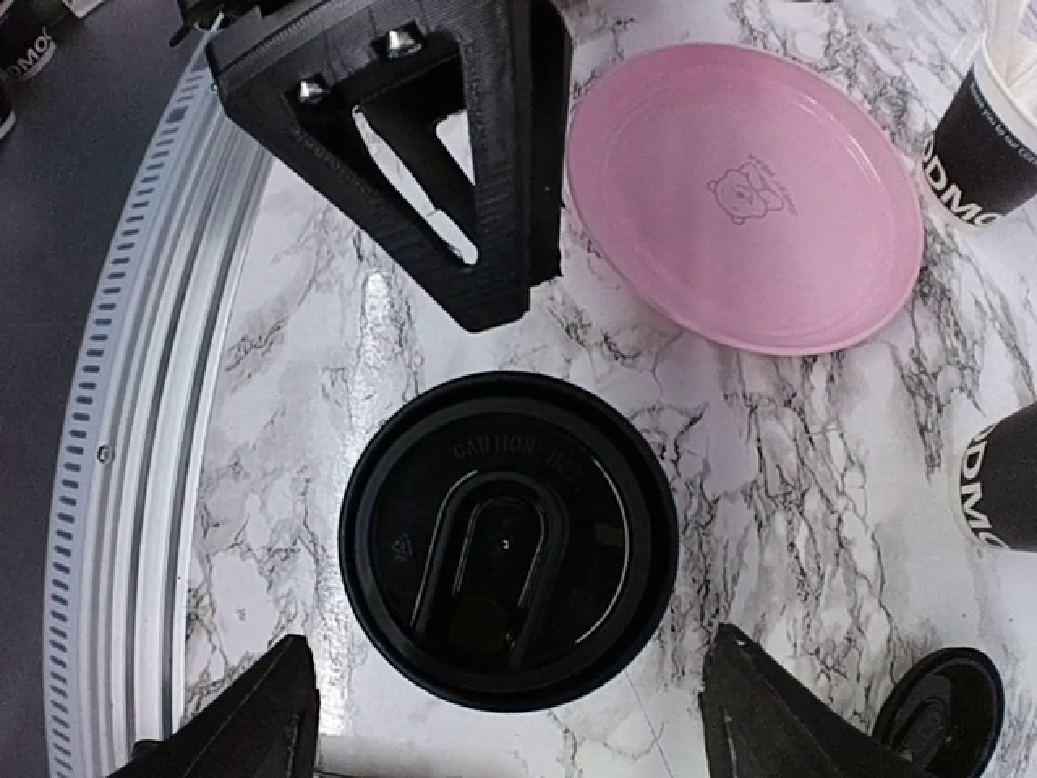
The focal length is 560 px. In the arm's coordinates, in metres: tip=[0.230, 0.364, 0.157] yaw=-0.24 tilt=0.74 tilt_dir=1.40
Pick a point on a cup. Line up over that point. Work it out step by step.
Cup: at (981, 490)
Where the gripper would land: (519, 640)
Gap right in the image ≈ 0.217 m
Gap up in the image ≈ 0.029 m
Image right, in the arm's axes = (cos(yaw), sin(yaw)) = (cos(-0.24), sin(-0.24)) = (0.971, -0.238)
Image up, in the arm's axes = (-sin(yaw), cos(yaw)) = (0.238, 0.971)
Move = gap right × image right + gap up × image up = 0.217 × (0.971, -0.238) + 0.029 × (0.238, 0.971) = (0.218, -0.023) m
Target = tip + move = (0.230, 0.364) + (0.218, -0.023) = (0.448, 0.341) m
Distance to move = √(0.218² + (-0.023)²) = 0.219 m
Already lined up (within 0.02 m)? 0.219 ≥ 0.02, so no
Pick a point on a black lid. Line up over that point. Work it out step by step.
Black lid: at (509, 527)
Where the gripper would land: (519, 640)
Gap right in the image ≈ -0.002 m
Gap up in the image ≈ 0.027 m
Image right, in the arm's axes = (cos(yaw), sin(yaw)) = (cos(-0.24), sin(-0.24)) = (0.971, -0.238)
Image up, in the arm's axes = (-sin(yaw), cos(yaw)) = (0.238, 0.971)
Move = gap right × image right + gap up × image up = -0.002 × (0.971, -0.238) + 0.027 × (0.238, 0.971) = (0.004, 0.027) m
Target = tip + move = (0.230, 0.364) + (0.004, 0.027) = (0.234, 0.391) m
Distance to move = √(0.004² + 0.027²) = 0.027 m
Already lined up (within 0.02 m)? 0.027 ≥ 0.02, so no
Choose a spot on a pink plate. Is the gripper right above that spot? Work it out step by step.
Pink plate: at (751, 201)
Where the gripper would land: (519, 640)
Gap right in the image ≈ 0.124 m
Gap up in the image ≈ 0.193 m
Image right, in the arm's axes = (cos(yaw), sin(yaw)) = (cos(-0.24), sin(-0.24)) = (0.971, -0.238)
Image up, in the arm's axes = (-sin(yaw), cos(yaw)) = (0.238, 0.971)
Move = gap right × image right + gap up × image up = 0.124 × (0.971, -0.238) + 0.193 × (0.238, 0.971) = (0.166, 0.158) m
Target = tip + move = (0.230, 0.364) + (0.166, 0.158) = (0.396, 0.522) m
Distance to move = √(0.166² + 0.158²) = 0.229 m
Lined up (within 0.02 m)? 0.229 ≥ 0.02, so no
